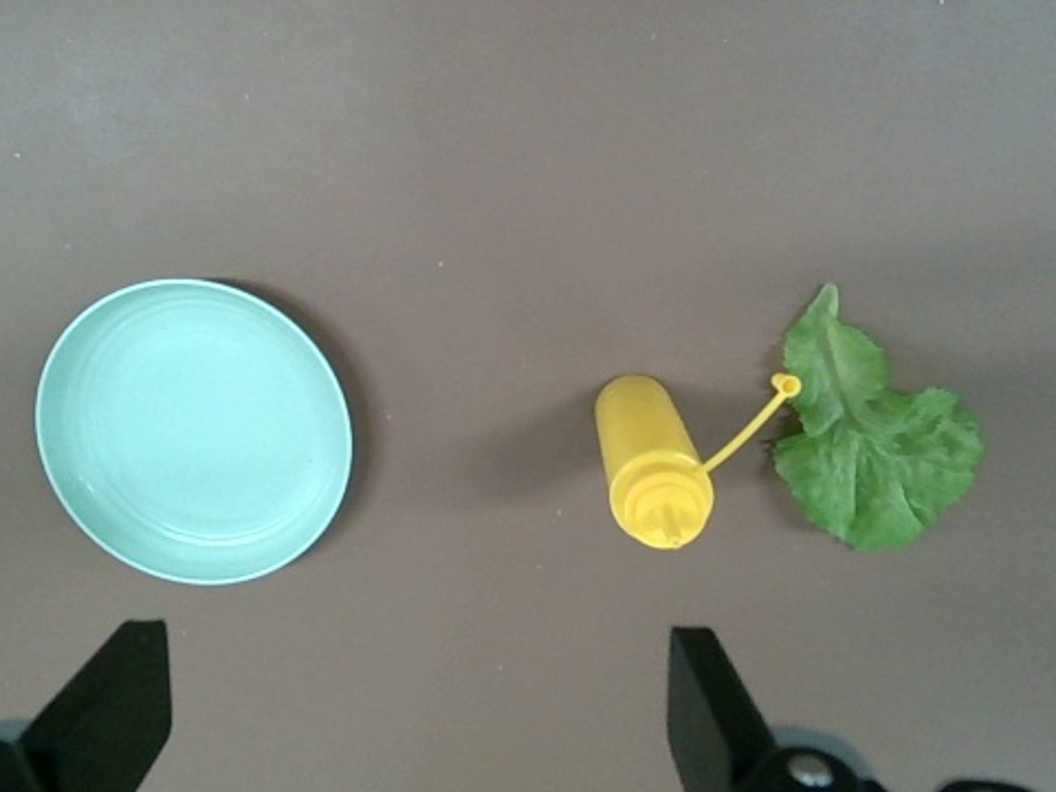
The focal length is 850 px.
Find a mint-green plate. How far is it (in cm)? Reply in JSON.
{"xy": [192, 410], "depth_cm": 53.8}
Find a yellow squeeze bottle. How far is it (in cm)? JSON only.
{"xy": [661, 480], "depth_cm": 38.4}
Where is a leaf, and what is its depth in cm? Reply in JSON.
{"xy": [881, 458], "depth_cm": 51.6}
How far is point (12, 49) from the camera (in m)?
0.50
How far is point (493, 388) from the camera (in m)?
0.53
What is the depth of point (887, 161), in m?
0.49
